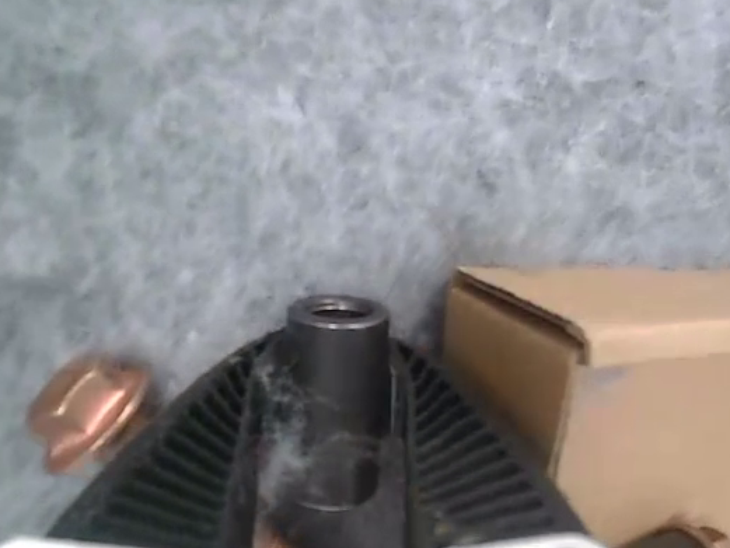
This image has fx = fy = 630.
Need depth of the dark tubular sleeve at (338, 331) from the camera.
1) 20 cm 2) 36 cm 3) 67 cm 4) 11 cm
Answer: 4)
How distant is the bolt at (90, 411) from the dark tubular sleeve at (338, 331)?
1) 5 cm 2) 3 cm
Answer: 1)
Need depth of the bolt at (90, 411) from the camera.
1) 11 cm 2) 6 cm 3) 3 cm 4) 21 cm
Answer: 1)
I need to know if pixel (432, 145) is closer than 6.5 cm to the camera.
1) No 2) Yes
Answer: 1)
